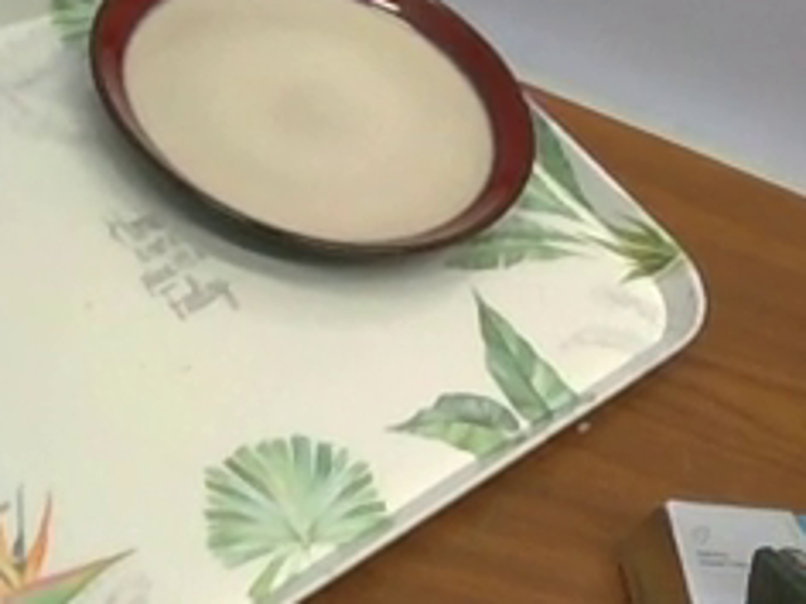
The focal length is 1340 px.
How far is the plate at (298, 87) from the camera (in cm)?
59.0
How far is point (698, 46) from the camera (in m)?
0.702
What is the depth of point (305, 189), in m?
0.570
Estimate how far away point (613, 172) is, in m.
0.670
